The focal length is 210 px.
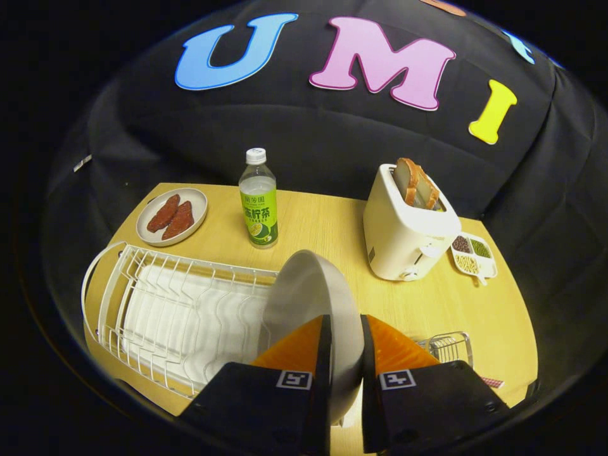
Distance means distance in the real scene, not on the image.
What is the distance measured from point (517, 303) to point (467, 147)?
0.547m

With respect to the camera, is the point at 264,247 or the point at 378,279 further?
the point at 264,247

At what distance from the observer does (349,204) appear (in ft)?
1.633

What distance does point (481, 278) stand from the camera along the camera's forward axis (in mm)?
313

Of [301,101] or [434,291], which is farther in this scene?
[301,101]

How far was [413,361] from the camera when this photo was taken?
6.7 centimetres

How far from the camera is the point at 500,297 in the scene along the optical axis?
0.281 metres

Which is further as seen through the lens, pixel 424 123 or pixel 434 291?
pixel 424 123

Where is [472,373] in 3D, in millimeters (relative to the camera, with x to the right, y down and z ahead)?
(62, 68, 40)

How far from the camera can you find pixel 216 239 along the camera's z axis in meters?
0.400

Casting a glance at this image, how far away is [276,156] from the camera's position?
1.716ft

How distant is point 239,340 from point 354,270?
23.9cm

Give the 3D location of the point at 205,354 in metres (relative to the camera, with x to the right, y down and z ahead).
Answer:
(-0.159, 0.202, 0.222)

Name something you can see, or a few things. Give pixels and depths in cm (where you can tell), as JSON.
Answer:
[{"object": "wooden table", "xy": [330, 221], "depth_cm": 44.9}, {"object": "bottle", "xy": [259, 199], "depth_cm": 29.9}, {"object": "white dish rack", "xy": [159, 304]}, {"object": "wire basket", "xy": [449, 347]}, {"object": "toaster", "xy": [409, 228], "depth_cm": 24.9}, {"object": "plate", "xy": [311, 297]}]

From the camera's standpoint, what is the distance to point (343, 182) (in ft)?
1.905

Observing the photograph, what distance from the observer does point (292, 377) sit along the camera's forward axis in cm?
6.2

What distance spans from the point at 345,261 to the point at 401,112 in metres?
0.441

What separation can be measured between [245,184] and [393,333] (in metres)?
0.277
